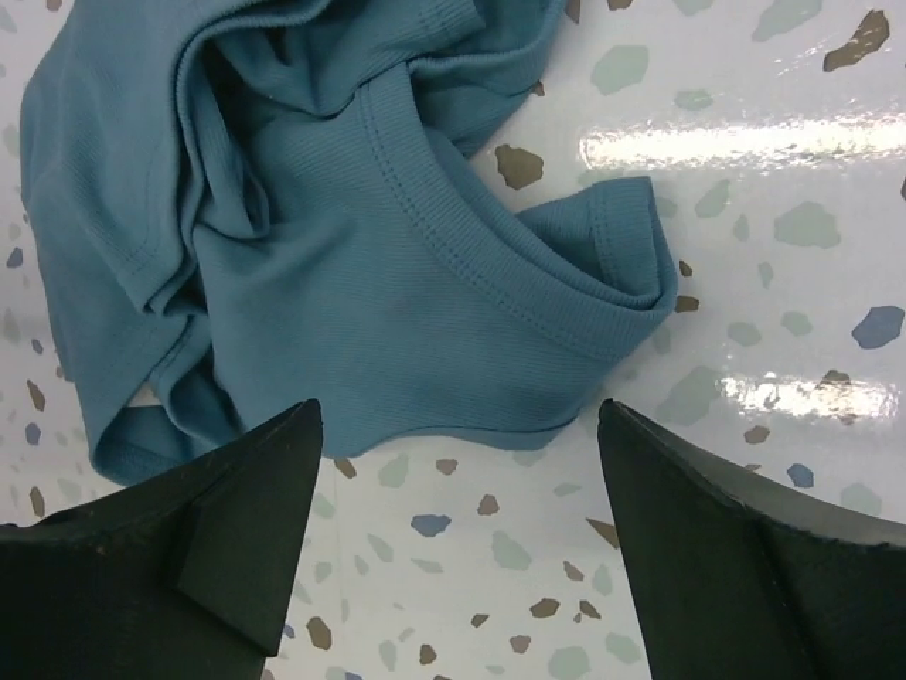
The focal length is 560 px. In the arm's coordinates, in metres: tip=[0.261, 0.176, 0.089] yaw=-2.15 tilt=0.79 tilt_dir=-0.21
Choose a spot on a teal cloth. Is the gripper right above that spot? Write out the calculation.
Teal cloth: at (269, 230)
Spot straight below the gripper: (514, 376)
Offset right in the image ≈ -0.091 m
Offset up in the image ≈ 0.054 m
Image right, in the arm's axes = (cos(yaw), sin(yaw)) = (cos(-2.15), sin(-2.15)) = (-0.547, -0.837)
Image up, in the arm's axes = (-sin(yaw), cos(yaw)) = (0.837, -0.547)
Move = offset right · image right + offset up · image up = -0.091 · (-0.547, -0.837) + 0.054 · (0.837, -0.547) = (0.095, 0.047) m
Goal = tip + move = (0.261, 0.176) + (0.095, 0.047) = (0.356, 0.223) m
Length of the move = √(0.095² + 0.047²) = 0.106 m
Lined up (within 0.02 m)? 0.106 ≥ 0.02, so no
